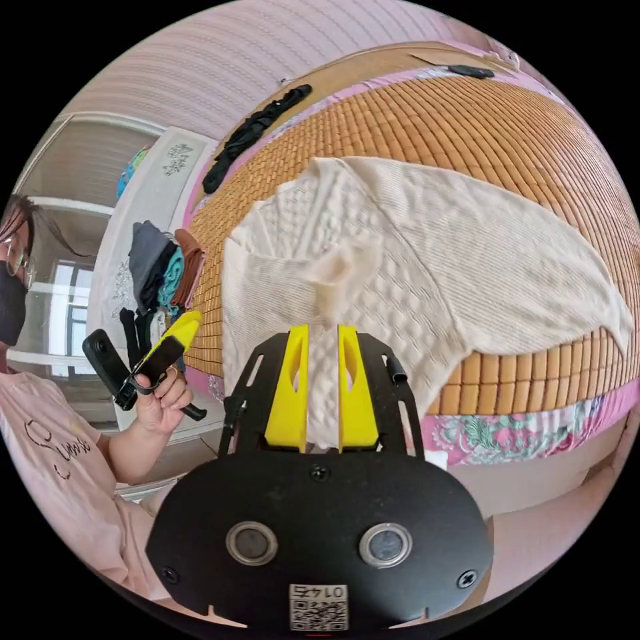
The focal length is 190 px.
Prompt: The surface at (339, 273) and the surface at (211, 387): distance in cm?
Response: roughly 54.1cm

Prompt: Tell me how far into the scene the surface at (339, 273) sits, measured from the camera. [cm]
Response: Somewhere near 26.1cm.

Prompt: What is the distance between the camera and the surface at (211, 387) in cm?
Response: Its depth is about 52.4cm.

